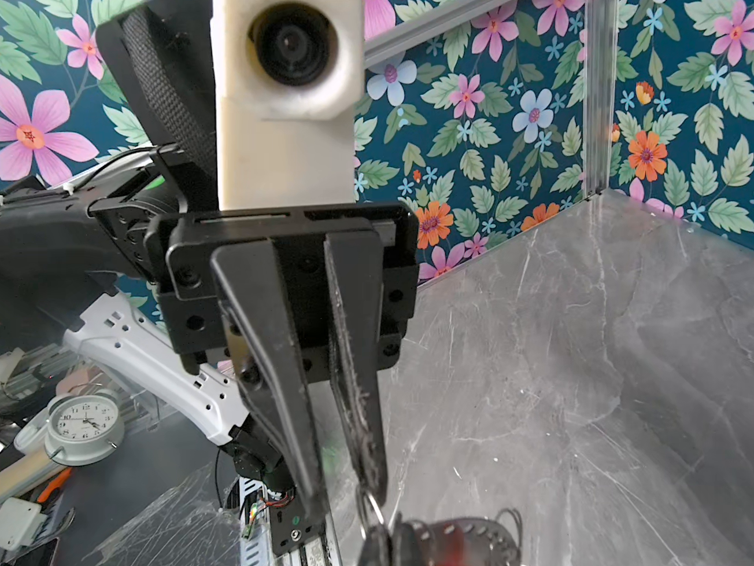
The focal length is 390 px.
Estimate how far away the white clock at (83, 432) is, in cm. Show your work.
Actual size: about 11.8 cm
Edge pixels: (77, 396), (89, 464)
Apparent size = sqrt((89 - 77)^2 + (464 - 396)^2) = 69 px
Depth = focal length * actual size / apparent size = 390 * 11.8 / 69 = 66.7 cm
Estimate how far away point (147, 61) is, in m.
0.168
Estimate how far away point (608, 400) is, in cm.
50.4
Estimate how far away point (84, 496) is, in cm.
66.4
